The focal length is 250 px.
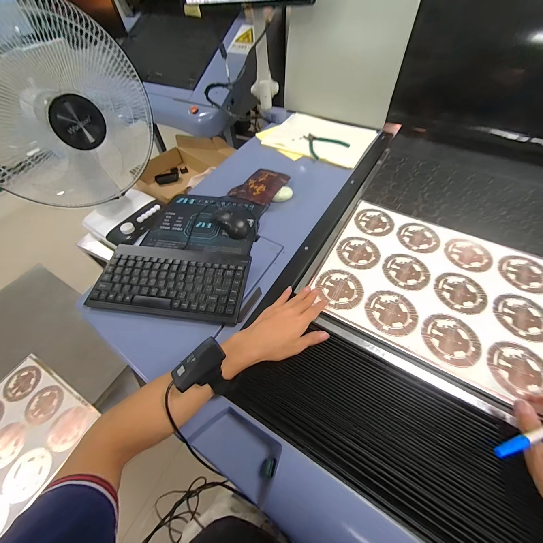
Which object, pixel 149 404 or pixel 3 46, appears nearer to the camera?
pixel 149 404

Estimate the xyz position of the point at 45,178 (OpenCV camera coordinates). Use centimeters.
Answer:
(-65.3, -26.7, 70.8)

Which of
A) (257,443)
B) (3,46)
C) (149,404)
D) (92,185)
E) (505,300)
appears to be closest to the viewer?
(149,404)

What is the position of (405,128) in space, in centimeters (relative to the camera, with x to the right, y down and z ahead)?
(68.5, -72.9, 125.2)

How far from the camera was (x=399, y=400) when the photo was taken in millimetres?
377

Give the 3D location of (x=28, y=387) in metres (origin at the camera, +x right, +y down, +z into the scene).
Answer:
(-0.653, 0.311, 0.660)

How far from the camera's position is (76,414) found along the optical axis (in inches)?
23.97

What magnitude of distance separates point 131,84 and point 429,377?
1041mm

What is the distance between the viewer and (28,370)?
26.84 inches

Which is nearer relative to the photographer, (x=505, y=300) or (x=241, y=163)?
(x=505, y=300)

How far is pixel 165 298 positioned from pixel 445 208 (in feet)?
2.244

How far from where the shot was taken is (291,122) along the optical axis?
0.870 meters

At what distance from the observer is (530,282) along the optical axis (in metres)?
0.466

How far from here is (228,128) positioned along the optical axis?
1.594 m

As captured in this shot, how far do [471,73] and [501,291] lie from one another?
1203 millimetres

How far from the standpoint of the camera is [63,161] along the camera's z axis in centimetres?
72.5

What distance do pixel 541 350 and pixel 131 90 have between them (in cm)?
114.5

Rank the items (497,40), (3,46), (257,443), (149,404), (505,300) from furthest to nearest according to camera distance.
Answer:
(497,40), (3,46), (505,300), (257,443), (149,404)

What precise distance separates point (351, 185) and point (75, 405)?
0.924m

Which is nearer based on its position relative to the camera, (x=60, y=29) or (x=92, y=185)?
(x=60, y=29)

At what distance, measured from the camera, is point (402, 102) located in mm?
1214

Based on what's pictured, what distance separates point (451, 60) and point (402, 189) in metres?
0.945

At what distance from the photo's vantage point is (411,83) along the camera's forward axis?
1.170 m
